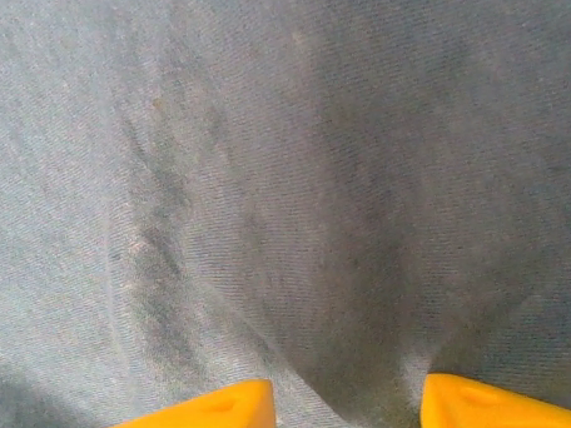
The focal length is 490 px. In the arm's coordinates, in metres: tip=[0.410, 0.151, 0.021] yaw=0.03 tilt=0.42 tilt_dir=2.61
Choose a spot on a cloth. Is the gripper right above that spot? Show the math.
Cloth: pixel (341, 157)
Spot straight below the gripper: (359, 384)
Offset right in the picture ≈ -0.003 m
Offset up in the picture ≈ 0.046 m
Picture right, in the arm's axes = (cos(yaw), sin(yaw)) = (cos(0.03), sin(0.03)) = (1.000, 0.030)
Picture up, in the arm's axes = (-sin(yaw), cos(yaw)) = (-0.030, 1.000)
Move = offset right × picture right + offset up × picture up = -0.003 × (1.000, 0.030) + 0.046 × (-0.030, 1.000) = (-0.004, 0.046) m
Target = tip + move = (0.410, 0.151) + (-0.004, 0.046) = (0.406, 0.197) m
Length of the move = √((-0.004)² + 0.046²) = 0.046 m
Lined up (within 0.02 m)? 0.046 ≥ 0.02, so no
